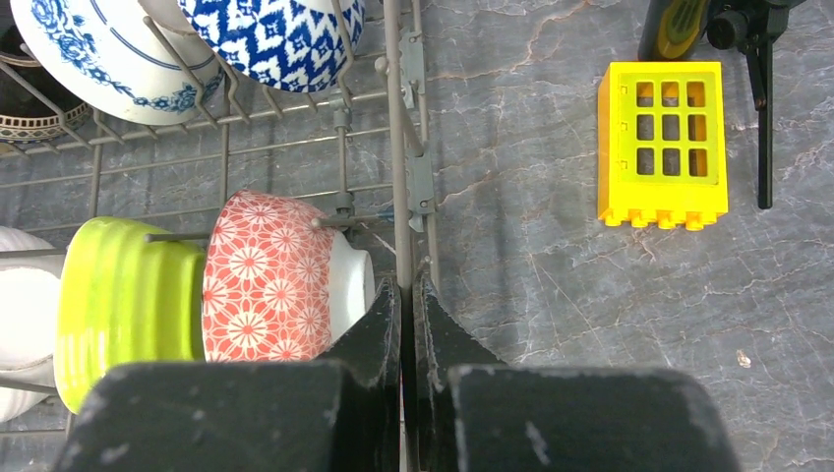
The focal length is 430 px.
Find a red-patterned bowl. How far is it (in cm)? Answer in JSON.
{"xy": [287, 277], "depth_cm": 17.1}
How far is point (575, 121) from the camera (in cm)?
29.8
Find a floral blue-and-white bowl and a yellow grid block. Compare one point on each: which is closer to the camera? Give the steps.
Floral blue-and-white bowl: at (273, 36), depth ≈ 22.3 cm
Yellow grid block: at (661, 97), depth ≈ 25.7 cm
Depths: 22.3 < 25.7
Closer to the camera: floral blue-and-white bowl
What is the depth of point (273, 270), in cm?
16.9
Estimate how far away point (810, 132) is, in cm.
26.9
